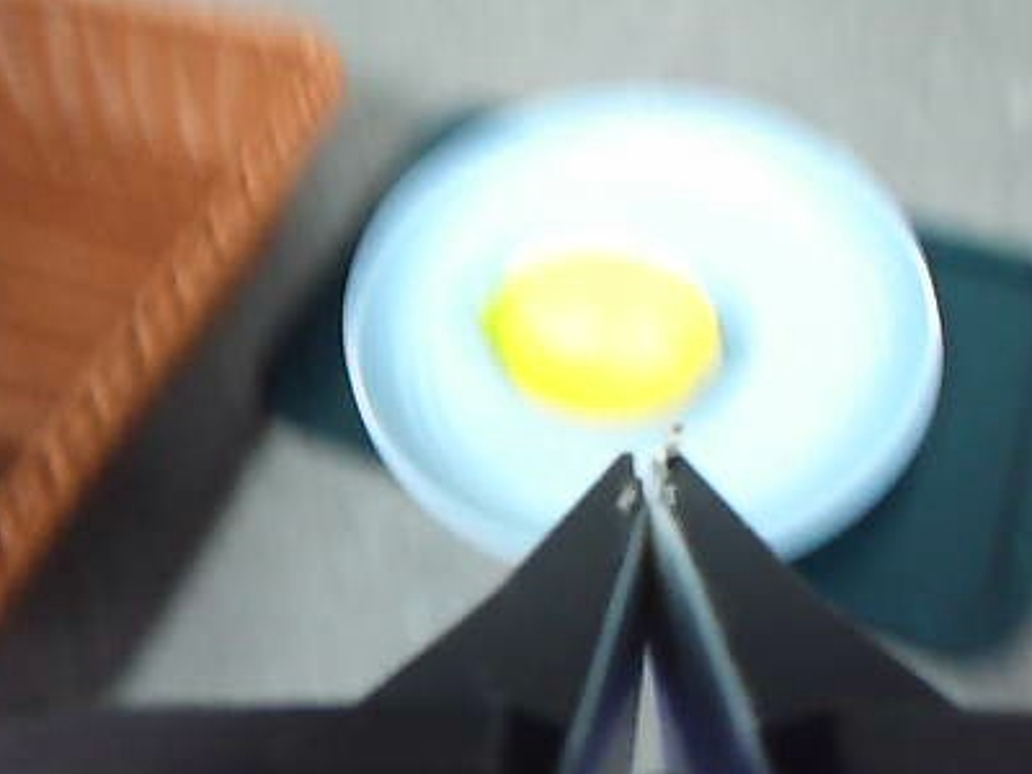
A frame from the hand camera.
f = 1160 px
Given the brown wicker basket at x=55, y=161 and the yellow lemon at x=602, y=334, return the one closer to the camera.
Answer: It's the yellow lemon.
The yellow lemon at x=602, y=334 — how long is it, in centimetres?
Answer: Estimated 7.1 centimetres.
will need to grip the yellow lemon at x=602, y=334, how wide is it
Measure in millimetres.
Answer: Roughly 51 millimetres.
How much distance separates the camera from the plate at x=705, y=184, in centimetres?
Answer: Its depth is about 44.2 centimetres.
